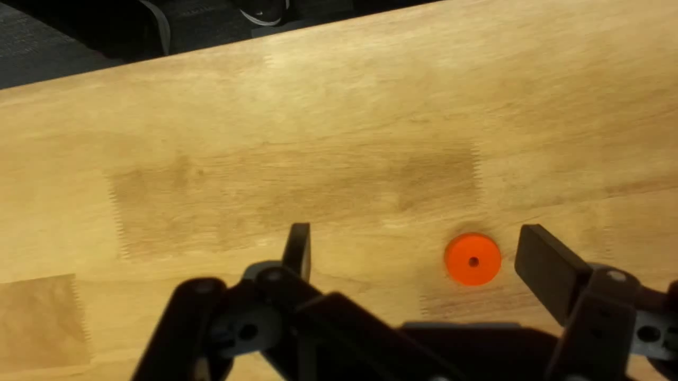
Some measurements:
**How far away from the viewer does the table at <297, 116> sit (cm)? Tell me briefly.**
The camera depth at the table at <297, 116> is 27.5 centimetres.

**What depth would a depth sensor at the camera report for the spot at <456, 74> (cm)? Answer in a sentence.**
In this image, the depth of the spot at <456, 74> is roughly 26.1 centimetres.

**What's the distance to the spot at <67, 321> from the camera position (cm)? Answer in a sentence.**
The camera sees the spot at <67, 321> at a depth of 31.7 centimetres.

**Between the spot at <536, 142> and the spot at <18, 301>, which is at greater depth? Answer in a sentence.**
Checking the spot at <536, 142> against the spot at <18, 301>, the farther from the camera turns out to be the spot at <18, 301>.

**From the camera, how far is the spot at <142, 121> (cm)? Answer in a sentence.**
The distance between the lens and the spot at <142, 121> is 28.8 centimetres.

